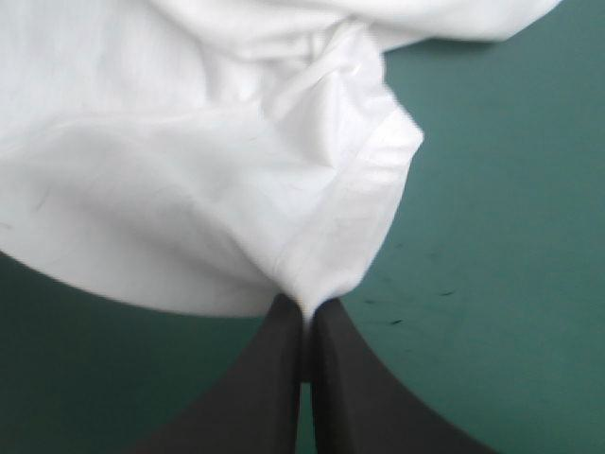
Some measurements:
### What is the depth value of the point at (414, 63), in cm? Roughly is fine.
25 cm

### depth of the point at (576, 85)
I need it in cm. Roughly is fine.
26 cm

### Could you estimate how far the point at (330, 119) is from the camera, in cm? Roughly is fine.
22 cm

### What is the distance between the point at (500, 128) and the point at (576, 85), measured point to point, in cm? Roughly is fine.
5 cm

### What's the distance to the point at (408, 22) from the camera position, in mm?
231 mm

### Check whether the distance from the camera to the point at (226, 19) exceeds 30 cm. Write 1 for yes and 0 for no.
0

